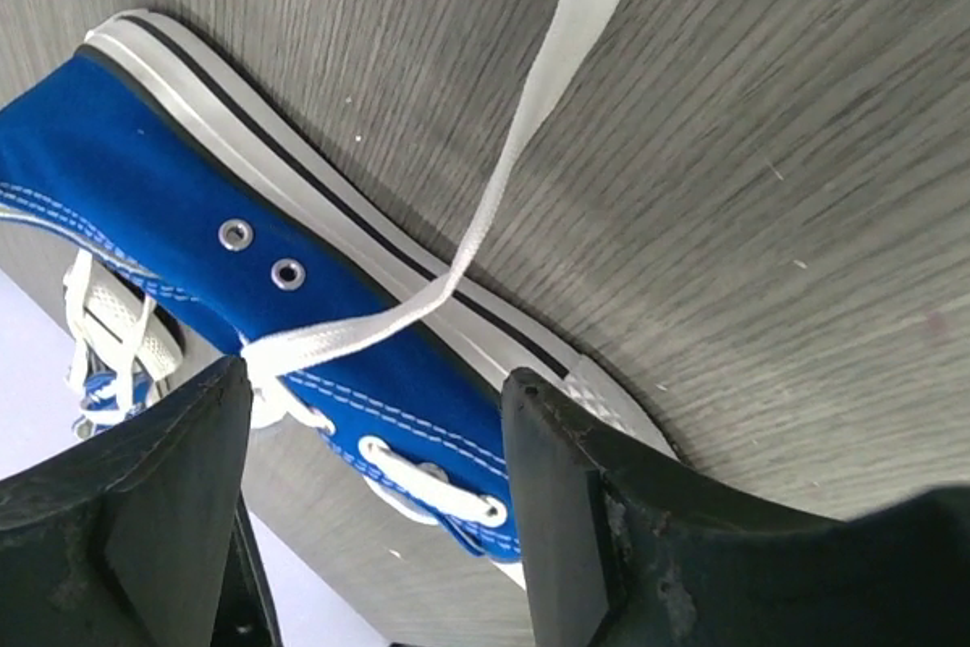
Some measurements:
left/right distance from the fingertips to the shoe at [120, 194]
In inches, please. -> 3 in to the left, approximately.
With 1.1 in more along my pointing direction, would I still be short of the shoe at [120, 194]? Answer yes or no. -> yes
